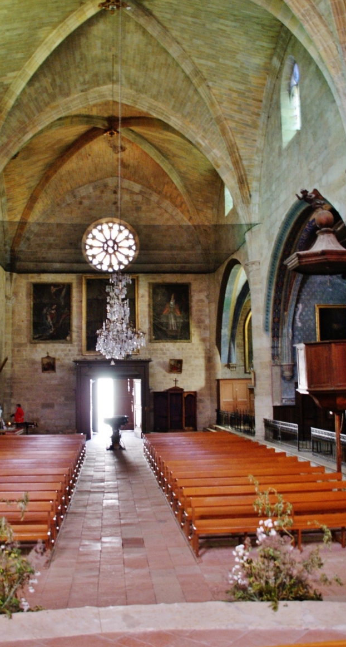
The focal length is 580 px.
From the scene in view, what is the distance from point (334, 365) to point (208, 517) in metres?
2.92

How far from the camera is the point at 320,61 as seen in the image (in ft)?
33.2

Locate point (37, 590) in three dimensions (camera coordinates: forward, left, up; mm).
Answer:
(5531, 1270, -2501)

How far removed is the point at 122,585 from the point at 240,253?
43.8ft

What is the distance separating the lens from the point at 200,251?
75.1 feet

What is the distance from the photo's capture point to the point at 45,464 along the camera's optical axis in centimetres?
996

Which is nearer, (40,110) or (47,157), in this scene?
(40,110)

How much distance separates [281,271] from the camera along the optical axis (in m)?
15.2

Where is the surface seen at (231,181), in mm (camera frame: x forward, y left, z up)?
(16443, -1651, 4048)

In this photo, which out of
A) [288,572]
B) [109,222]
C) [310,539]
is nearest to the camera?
[288,572]

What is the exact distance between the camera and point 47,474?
8.88m

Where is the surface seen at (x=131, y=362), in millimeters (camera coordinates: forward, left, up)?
(21860, 1573, -1472)

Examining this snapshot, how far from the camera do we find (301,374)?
9129 mm

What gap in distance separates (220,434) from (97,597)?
9.74 m

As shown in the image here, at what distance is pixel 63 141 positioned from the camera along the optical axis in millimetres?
20746

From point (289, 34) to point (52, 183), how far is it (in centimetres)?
1185

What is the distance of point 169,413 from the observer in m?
22.7

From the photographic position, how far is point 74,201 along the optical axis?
23.4m

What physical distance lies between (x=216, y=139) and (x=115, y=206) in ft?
26.8

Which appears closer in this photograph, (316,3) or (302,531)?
(302,531)

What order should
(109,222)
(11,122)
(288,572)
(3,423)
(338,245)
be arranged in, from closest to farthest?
(288,572) < (338,245) < (11,122) < (3,423) < (109,222)

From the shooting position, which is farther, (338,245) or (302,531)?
(338,245)

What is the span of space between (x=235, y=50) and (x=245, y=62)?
1.28ft
